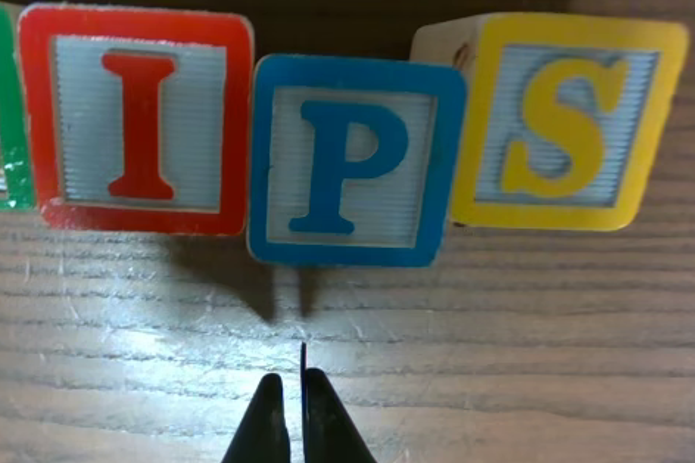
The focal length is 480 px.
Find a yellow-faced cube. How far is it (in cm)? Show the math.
Location: (573, 74)
Edges: (544, 228), (550, 14)
Apparent span = sqrt((550 - 544)**2 + (228 - 14)**2) = 214 px
True span ~ 3.0 cm
Depth = focal length * true span / apparent span = 480 * 3.0 / 214 = 6.7 cm
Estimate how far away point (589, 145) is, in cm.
6.9
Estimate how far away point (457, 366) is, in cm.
11.8
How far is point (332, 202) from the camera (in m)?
0.069
